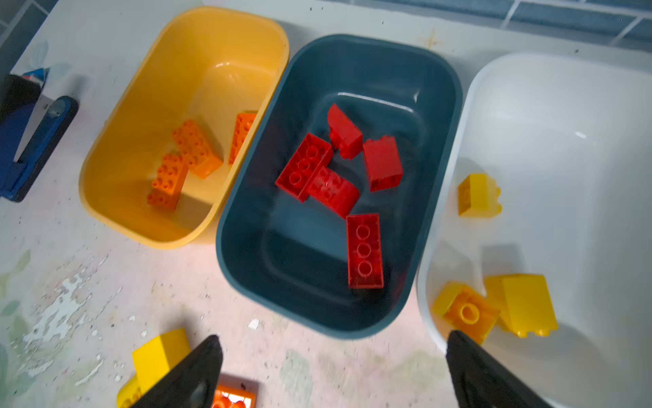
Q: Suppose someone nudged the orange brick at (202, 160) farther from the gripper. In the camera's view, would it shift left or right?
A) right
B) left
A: B) left
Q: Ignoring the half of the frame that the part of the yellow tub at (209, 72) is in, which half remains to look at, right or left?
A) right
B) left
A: A) right
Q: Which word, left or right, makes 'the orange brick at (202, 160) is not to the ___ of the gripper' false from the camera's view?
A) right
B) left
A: B) left
